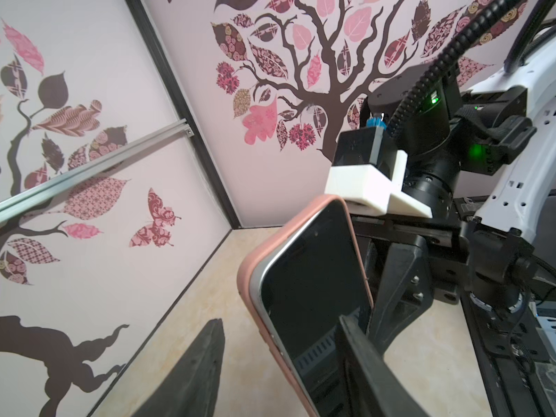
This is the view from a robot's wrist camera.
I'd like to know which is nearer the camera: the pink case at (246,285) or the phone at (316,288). the pink case
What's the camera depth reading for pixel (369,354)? 2.9 in
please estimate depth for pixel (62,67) 20.9 in
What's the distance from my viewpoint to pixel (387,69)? 21.8 in
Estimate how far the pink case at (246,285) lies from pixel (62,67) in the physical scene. 29.0 in
